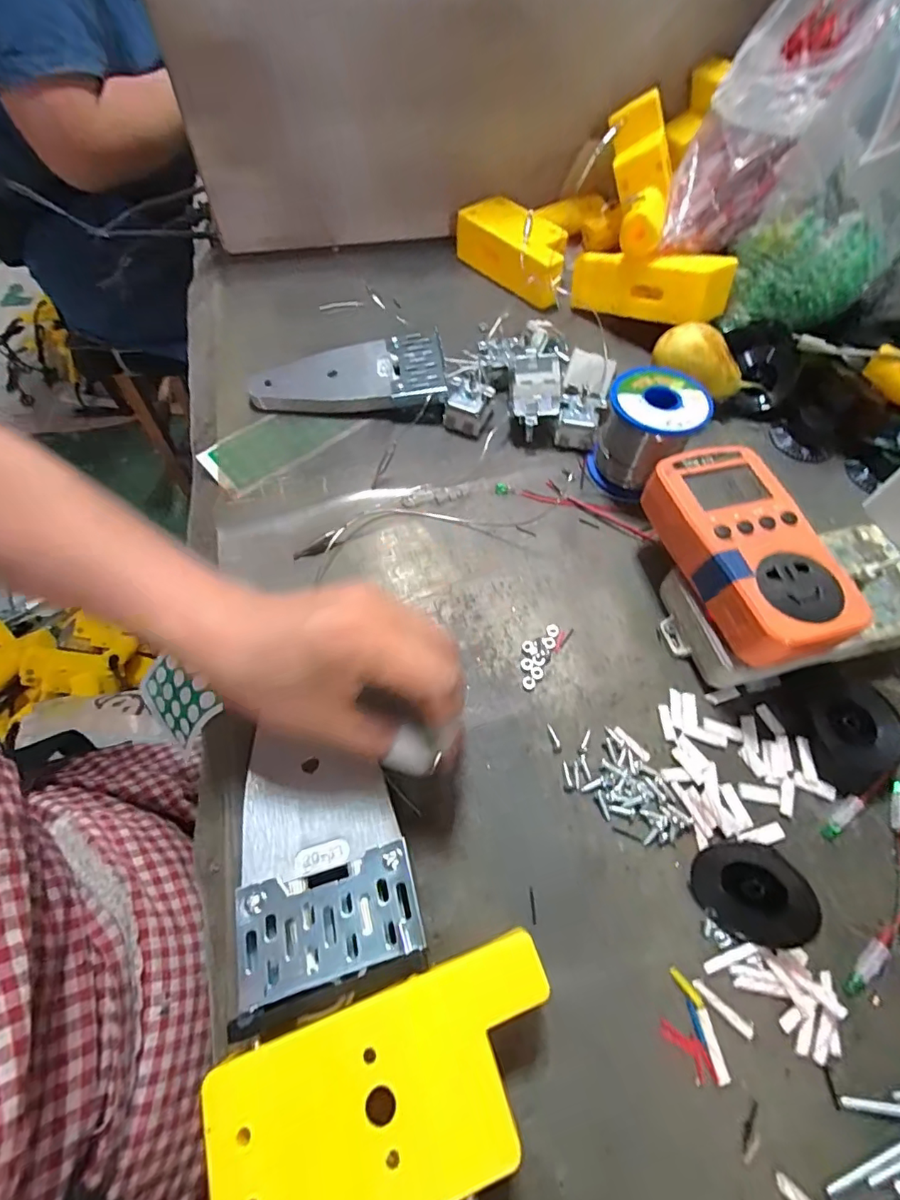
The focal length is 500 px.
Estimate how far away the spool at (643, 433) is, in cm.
35.4
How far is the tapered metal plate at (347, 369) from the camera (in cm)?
40.9
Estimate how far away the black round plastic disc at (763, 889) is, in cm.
22.5
